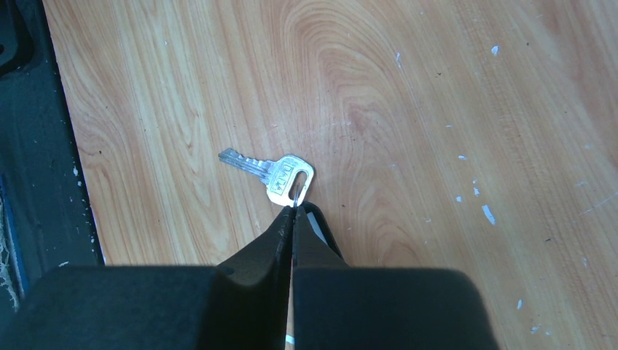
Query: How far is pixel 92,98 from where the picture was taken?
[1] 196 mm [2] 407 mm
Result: 1
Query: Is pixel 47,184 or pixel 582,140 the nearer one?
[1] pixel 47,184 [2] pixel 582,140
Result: 2
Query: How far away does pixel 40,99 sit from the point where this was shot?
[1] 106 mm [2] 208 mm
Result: 2
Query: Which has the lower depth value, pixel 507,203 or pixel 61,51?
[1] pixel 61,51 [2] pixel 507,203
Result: 2
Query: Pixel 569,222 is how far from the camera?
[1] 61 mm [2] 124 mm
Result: 2
